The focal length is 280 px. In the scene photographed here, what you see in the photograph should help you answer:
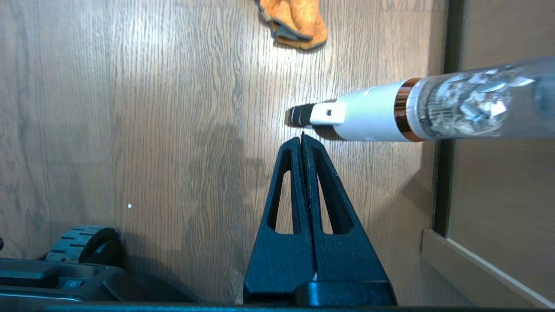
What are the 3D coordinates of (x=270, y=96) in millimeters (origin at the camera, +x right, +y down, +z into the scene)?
(-15, -111, 524)

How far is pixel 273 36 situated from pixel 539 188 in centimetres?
45.4

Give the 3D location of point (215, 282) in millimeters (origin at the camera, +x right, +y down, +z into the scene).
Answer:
(-125, 252, 551)

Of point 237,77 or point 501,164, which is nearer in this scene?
point 501,164

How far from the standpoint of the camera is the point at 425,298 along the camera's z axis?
557 mm

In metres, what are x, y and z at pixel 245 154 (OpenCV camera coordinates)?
(-0.063, -0.002, 0.532)

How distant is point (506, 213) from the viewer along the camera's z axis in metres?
0.371

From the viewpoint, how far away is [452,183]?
484 mm

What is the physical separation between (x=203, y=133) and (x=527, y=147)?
1.612 ft

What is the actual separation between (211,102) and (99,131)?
0.730 ft

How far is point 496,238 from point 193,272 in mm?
513

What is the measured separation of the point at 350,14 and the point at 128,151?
49.2 cm

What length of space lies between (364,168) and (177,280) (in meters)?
0.429

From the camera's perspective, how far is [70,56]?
51.7 centimetres

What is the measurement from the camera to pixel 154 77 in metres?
0.521

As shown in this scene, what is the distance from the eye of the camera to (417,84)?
30.0cm

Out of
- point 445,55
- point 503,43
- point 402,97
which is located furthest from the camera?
point 445,55

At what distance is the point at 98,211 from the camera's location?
1.774 ft

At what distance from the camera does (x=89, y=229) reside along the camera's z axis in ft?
1.547

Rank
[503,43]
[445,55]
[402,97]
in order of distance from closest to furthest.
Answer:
[402,97] < [503,43] < [445,55]

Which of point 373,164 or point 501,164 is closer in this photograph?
point 501,164

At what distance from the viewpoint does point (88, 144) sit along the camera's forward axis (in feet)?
1.739

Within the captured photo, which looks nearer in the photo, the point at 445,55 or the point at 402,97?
the point at 402,97
